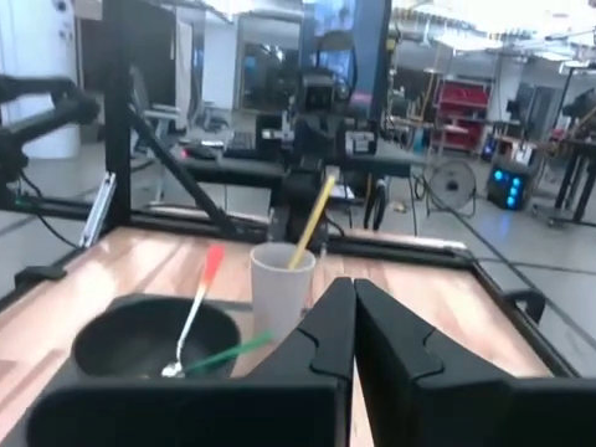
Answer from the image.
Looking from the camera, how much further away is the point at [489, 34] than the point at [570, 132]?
0.89 m, approximately.
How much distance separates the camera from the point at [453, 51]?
I'd say 4.78 m.
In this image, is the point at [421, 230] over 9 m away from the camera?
no
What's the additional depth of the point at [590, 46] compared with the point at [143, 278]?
Around 3.93 m, I think.
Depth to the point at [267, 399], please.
Approximately 0.04 m.
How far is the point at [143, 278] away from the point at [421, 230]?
Best guess: 3.25 m.
